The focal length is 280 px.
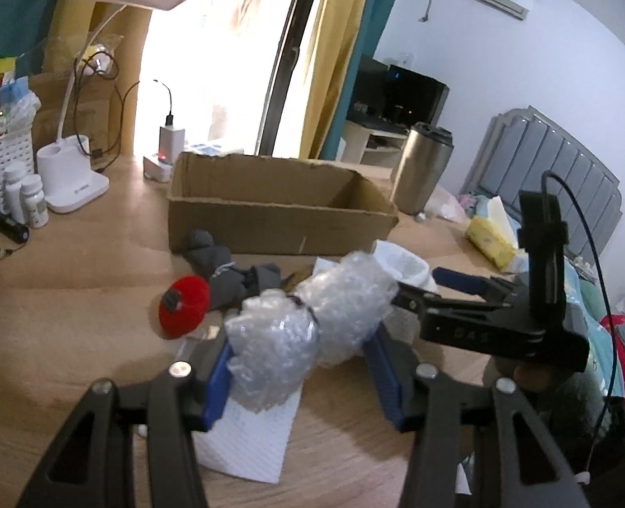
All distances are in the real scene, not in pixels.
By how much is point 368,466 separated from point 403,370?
0.140 meters

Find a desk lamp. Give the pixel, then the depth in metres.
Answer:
(73,182), 0.275 metres

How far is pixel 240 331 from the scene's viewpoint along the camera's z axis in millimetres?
92

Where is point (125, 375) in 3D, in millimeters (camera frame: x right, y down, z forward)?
(-136, 91, 155)

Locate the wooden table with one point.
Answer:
(76,299)

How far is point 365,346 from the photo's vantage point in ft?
0.346

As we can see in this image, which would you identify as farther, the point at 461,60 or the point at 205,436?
the point at 461,60

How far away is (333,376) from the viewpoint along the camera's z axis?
21.2cm

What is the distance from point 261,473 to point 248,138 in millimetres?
1545

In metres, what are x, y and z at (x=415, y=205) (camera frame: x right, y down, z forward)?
(0.193, -0.091, 0.490)

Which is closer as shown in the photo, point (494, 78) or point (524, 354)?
point (524, 354)

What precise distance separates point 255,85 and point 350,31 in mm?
617

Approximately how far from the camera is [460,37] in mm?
1421

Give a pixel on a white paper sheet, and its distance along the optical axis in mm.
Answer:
[248,444], 144 mm

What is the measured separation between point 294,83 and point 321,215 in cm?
121.0

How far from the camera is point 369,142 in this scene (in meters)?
1.421

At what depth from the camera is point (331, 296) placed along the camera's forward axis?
0.334 ft

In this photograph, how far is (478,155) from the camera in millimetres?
1823

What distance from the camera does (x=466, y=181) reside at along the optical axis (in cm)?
196.2

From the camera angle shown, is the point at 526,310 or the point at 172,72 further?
the point at 172,72
